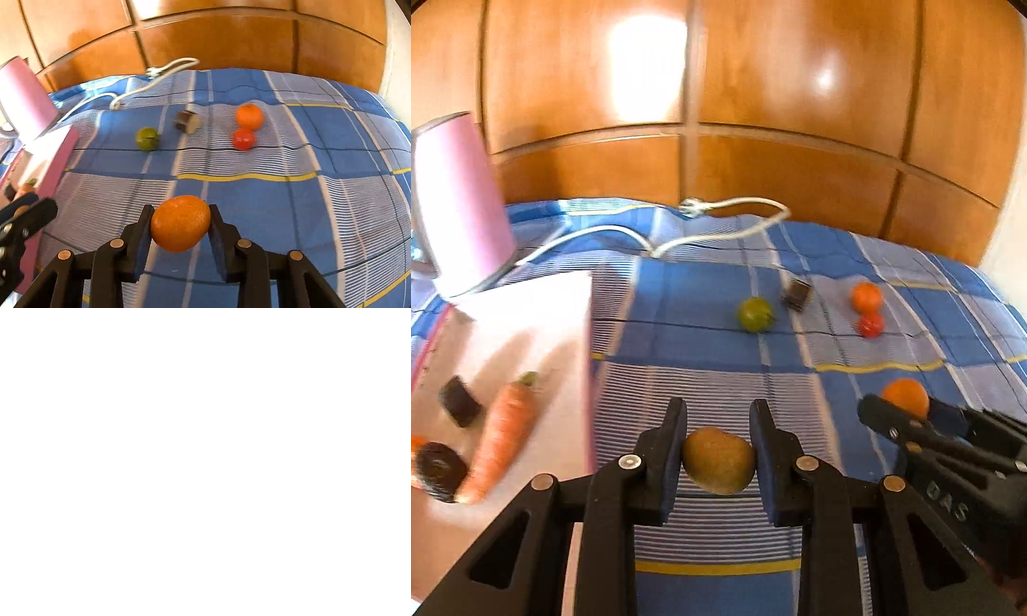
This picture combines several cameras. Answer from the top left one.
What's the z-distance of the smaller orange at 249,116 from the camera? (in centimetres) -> 21.5 centimetres.
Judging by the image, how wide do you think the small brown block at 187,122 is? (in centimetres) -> 3.6 centimetres.
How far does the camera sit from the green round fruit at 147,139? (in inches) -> 9.0 inches.
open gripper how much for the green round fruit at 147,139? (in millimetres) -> 32 millimetres.
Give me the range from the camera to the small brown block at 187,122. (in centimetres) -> 23.7 centimetres.
